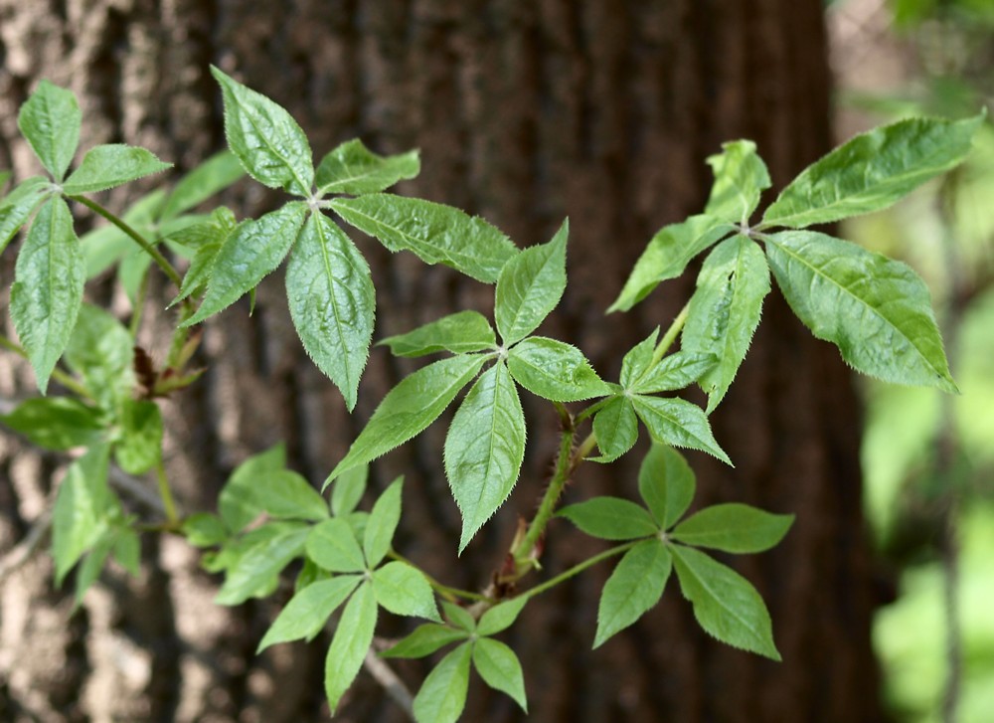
Operator: Which is bigger, the green leaflet at (872, 171) or the thin green stem at (547, 502)?
Robot: green leaflet
Operator: I'd like to know the distance between the thin green stem at (547, 502) and the green leaflet at (872, 171). Give it in cm. A rough figure will do. Just the number.
Robot: 14
Operator: How far is the thin green stem at (547, 502) from where the picture was taken (cm)? A rough figure will do. Just the number.
Robot: 46
